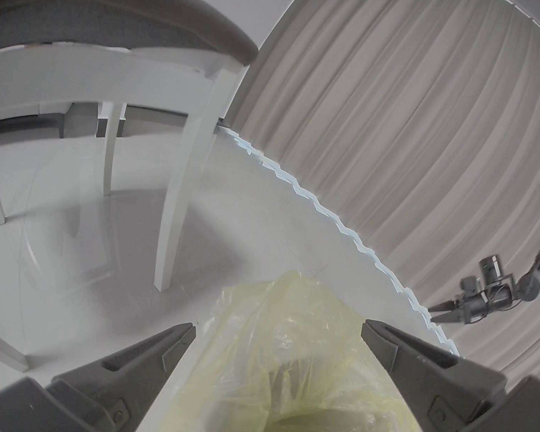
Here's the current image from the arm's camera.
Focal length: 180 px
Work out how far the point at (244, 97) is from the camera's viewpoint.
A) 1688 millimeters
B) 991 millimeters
A
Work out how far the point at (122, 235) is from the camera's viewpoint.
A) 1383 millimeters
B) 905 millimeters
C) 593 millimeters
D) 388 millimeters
D
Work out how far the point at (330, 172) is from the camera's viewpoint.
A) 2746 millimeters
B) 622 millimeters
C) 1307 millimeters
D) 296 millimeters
C
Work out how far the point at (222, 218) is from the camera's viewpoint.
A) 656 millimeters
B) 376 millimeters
A
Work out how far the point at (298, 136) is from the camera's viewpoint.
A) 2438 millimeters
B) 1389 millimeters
B
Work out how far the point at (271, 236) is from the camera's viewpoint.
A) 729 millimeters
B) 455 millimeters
A
